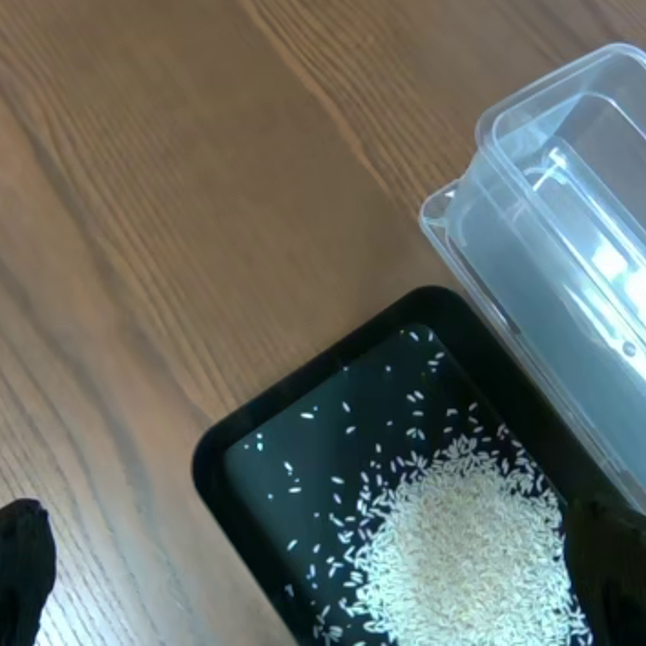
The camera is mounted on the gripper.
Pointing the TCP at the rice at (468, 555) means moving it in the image down.
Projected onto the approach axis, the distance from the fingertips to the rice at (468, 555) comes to 17.4 centimetres.
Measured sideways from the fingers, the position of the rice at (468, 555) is 9.3 centimetres to the right.
